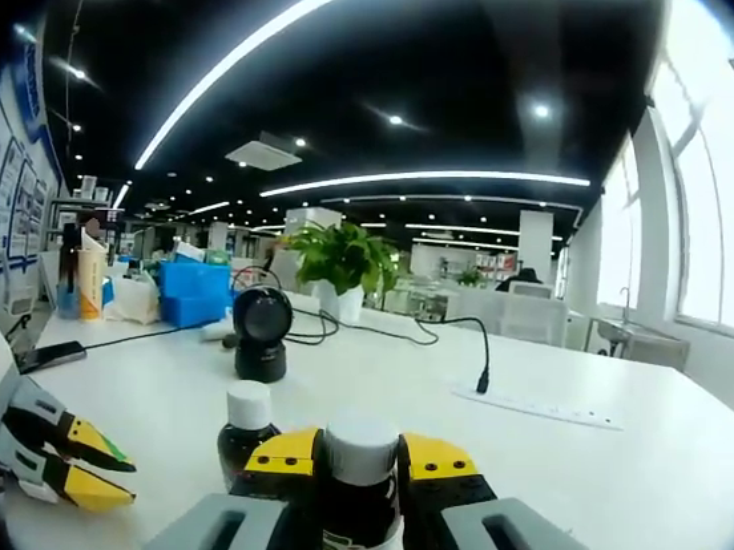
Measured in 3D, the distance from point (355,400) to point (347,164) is 4.4 m.
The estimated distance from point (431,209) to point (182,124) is 4.6 m.
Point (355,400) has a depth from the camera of 0.4 m.
